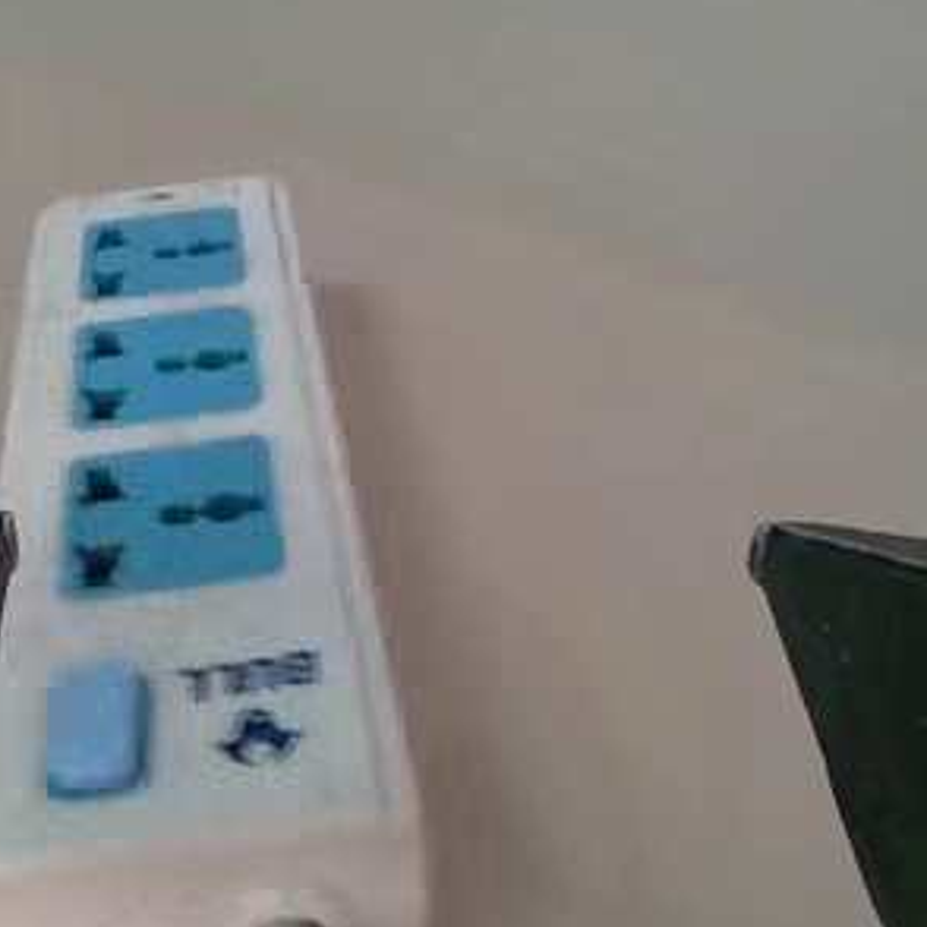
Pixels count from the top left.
The camera defines the axes x right, y down, z forward. What's the position of the blue switch relative to it in inches?
=> [-0.9, 1.3, 6.3]
In inches, what is the displacement from the camera's optical center to the power strip? Use the axes x right, y down, z forward.
=> [-0.4, 1.7, 5.9]
